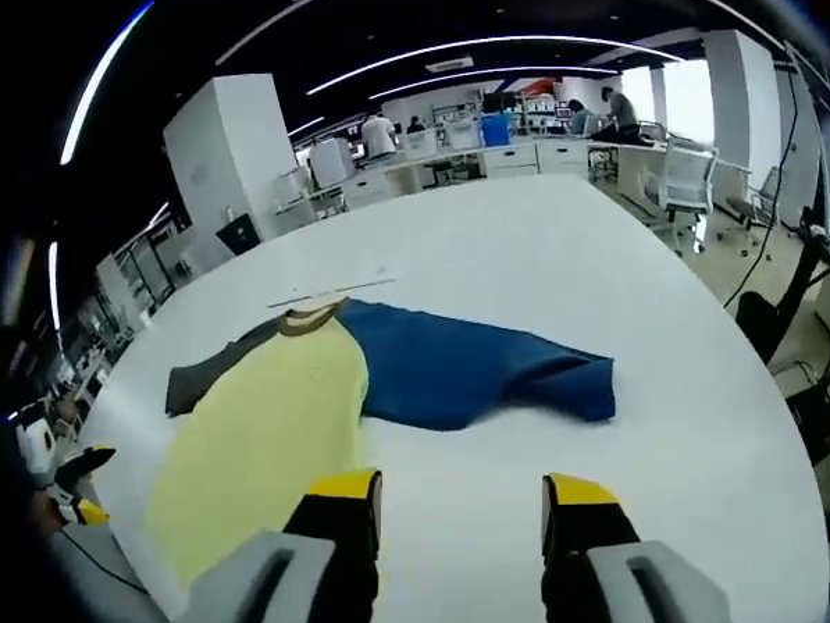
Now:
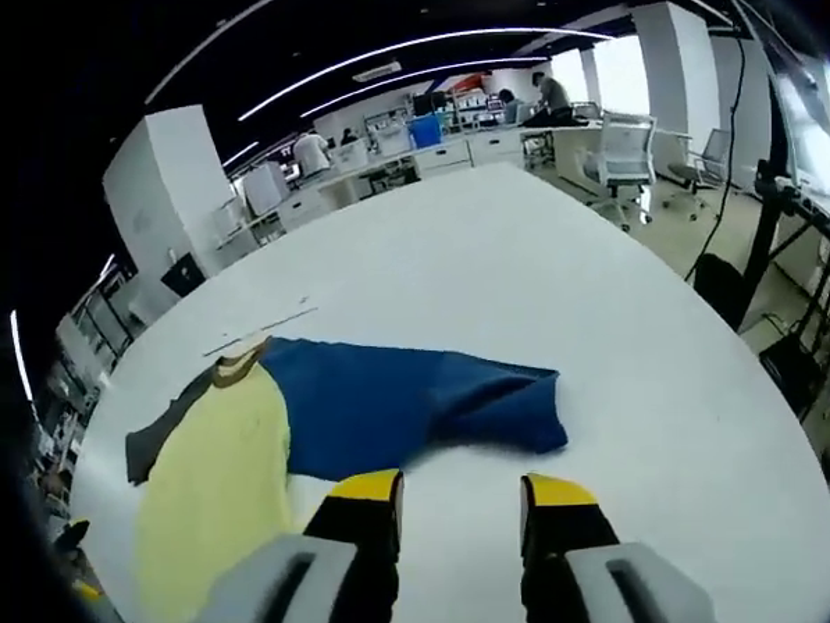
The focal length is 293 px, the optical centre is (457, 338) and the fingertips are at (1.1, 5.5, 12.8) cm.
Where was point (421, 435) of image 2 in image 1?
[494, 395]
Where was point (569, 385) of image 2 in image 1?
[622, 372]
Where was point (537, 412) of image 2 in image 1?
[593, 387]
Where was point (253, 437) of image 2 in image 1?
[325, 382]
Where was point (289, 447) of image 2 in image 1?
[366, 393]
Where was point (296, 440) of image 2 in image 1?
[374, 388]
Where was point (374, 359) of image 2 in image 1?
[453, 329]
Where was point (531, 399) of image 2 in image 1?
[589, 377]
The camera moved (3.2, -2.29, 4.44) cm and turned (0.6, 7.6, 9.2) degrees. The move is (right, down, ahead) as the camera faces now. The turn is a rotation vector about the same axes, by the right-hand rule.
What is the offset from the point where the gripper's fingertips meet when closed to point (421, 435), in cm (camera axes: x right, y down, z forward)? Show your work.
Match in image 1: (494, 395)
Lens distortion: small
Without the rotation = (494, 395) rotated by (-0.6, -7.6, -9.2) degrees = (464, 394)
Parallax in x = 464 - 421 = 43 px
Pixels from centre = 464 - 457 = 7 px
Depth = (focal length × move right - pixels from centre × move ahead) / parallax = (293 × 3.2 - 7 × 4.44) / 43 = (937.6 - 31.08) / 43 = 906.52 / 43 = 21.1 cm
Right of the camera ≈ -2.7 cm
Down from the camera ≈ 7.3 cm
From the fingertips = (right, down, depth) - fingertips = (-2.7, 7.3, 21.1) - (1.1, 5.5, 12.8) = (-3.8, 1.8, 8.3) cm
Is that point where the fingertips would close? no
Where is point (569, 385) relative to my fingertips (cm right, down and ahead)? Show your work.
Match in image 1: (622, 372)
Lens distortion: too large to triangulate
Estimated depth ≈ 21.3 cm
Right of the camera ≈ 8.6 cm
Down from the camera ≈ 3.6 cm
From the fingertips = (right, down, depth) - fingertips = (8.6, 3.6, 21.3) - (1.1, 5.5, 12.8) = (7.5, -1.9, 8.5) cm
Is that point where the fingertips would close? no
